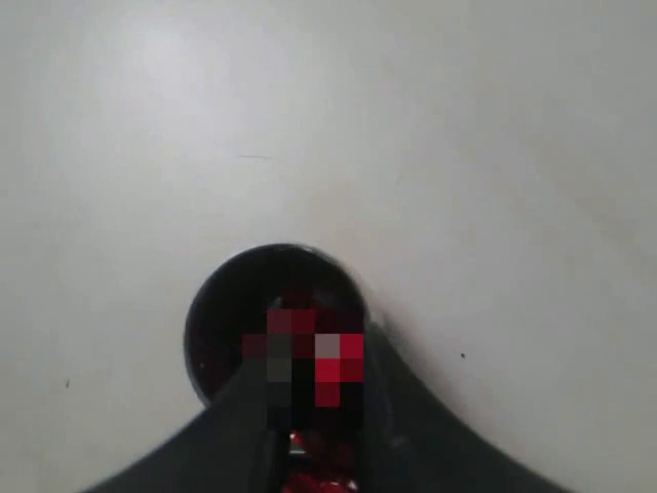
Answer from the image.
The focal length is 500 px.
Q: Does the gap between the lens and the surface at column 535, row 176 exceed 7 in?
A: Yes.
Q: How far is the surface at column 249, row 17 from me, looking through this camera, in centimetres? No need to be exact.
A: Roughly 30 cm from the viewpoint.
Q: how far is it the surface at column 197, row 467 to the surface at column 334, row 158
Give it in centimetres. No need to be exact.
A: Roughly 22 cm.
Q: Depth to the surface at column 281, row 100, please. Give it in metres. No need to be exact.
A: It's 0.29 m away.
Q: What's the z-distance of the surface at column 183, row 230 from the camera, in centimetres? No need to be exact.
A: Close to 27 cm.
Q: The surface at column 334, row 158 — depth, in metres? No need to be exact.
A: Around 0.27 m.
